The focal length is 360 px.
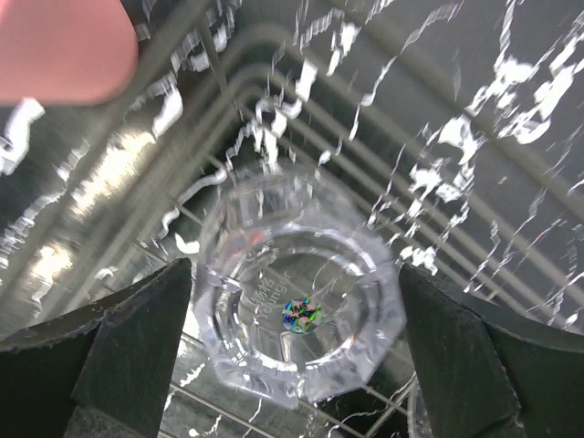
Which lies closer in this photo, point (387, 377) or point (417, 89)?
point (417, 89)

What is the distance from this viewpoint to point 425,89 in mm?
215

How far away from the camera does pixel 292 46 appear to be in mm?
199

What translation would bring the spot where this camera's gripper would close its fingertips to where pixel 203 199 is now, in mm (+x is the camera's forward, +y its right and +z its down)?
(61, -53, -33)

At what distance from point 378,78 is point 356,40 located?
2.5cm

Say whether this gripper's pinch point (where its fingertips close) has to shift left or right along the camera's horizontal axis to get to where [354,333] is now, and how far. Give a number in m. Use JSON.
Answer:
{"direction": "right", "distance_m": 0.022}

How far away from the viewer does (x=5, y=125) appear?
0.19 m

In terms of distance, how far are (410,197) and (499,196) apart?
6.4 cm

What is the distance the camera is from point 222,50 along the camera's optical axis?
0.639ft

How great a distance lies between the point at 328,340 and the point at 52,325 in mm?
80

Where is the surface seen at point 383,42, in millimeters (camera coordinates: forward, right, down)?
(206, 51, -105)

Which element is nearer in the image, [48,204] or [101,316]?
[101,316]

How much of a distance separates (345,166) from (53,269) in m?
0.18

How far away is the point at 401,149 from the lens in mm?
221

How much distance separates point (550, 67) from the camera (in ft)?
0.73

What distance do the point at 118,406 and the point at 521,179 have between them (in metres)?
0.26

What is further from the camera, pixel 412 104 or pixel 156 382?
pixel 412 104

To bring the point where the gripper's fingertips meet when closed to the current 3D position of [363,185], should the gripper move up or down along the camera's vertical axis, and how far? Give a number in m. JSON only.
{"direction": "up", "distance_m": 0.042}

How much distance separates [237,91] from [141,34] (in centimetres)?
5.7

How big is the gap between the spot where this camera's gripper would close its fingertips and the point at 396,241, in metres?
0.11

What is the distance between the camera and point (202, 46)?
0.19 metres

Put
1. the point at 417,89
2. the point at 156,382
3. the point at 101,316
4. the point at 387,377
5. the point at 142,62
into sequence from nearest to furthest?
the point at 101,316
the point at 156,382
the point at 142,62
the point at 417,89
the point at 387,377

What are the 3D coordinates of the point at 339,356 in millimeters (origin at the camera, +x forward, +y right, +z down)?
(120, 15, 45)

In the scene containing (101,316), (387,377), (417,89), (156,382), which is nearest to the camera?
(101,316)

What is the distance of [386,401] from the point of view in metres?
0.26

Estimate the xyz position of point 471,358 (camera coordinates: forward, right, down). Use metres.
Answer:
(0.086, 0.042, 0.033)

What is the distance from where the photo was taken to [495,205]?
23.8 centimetres
